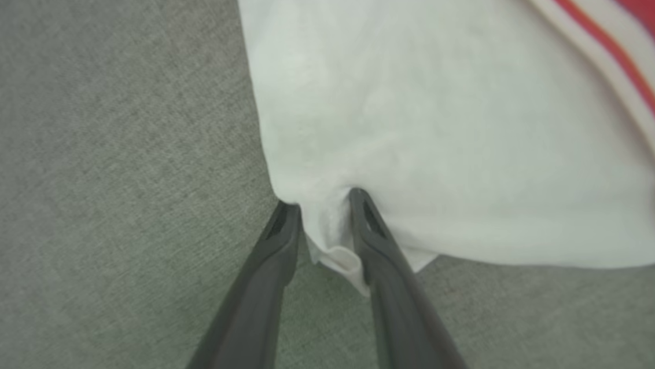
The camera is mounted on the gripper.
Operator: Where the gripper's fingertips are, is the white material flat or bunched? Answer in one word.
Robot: Bunched
Operator: How far away from the viewer does pixel [193, 142] sit?
Robot: ~3.6 inches
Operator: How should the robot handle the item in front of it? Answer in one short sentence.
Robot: Keep a firm pinch on the edge and lift slowly so it doesn't slip or drag.
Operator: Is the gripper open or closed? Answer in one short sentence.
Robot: The gripper is mostly closed, with some fabric between its fingers.
Operator: what depth is the garment @ [436, 125] at
Robot: ~3.6 inches
Operator: How far from the camera would you say the worktop @ [89, 153] is?
Robot: ~3.8 inches
